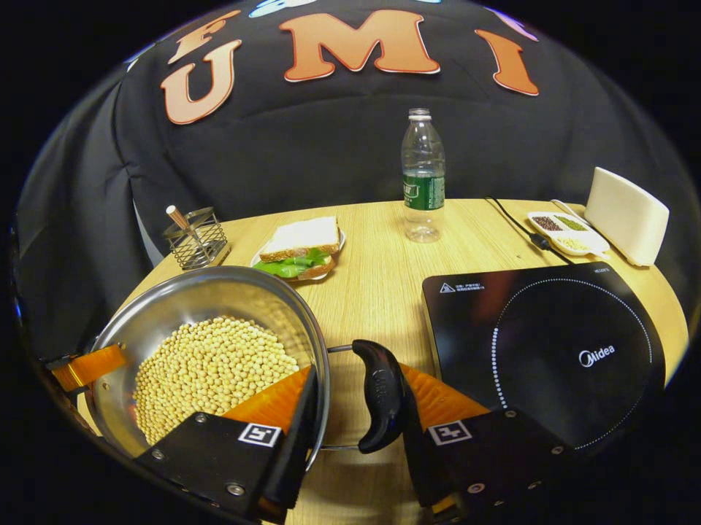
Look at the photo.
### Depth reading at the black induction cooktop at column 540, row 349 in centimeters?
11.7 centimetres

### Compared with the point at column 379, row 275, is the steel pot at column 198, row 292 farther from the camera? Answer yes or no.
No

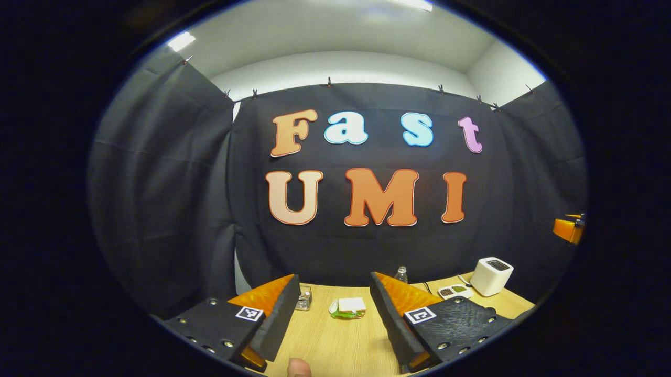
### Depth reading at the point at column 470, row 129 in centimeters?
68.2 centimetres

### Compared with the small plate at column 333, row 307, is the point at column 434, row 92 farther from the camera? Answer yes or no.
Yes

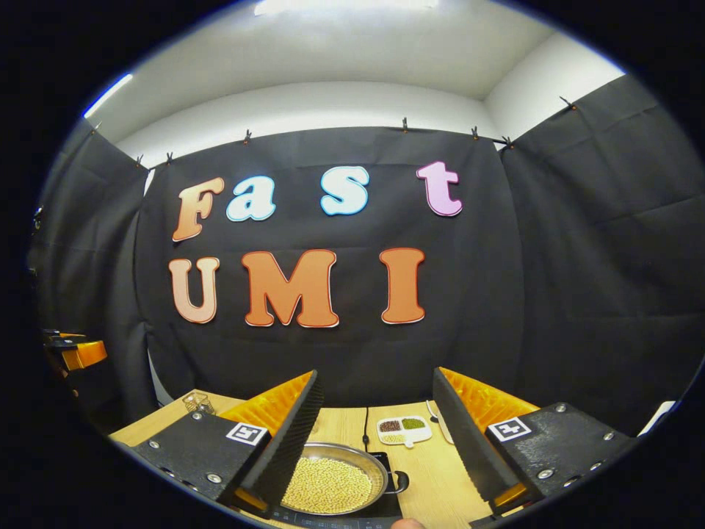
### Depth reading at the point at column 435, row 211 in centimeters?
84.3 centimetres

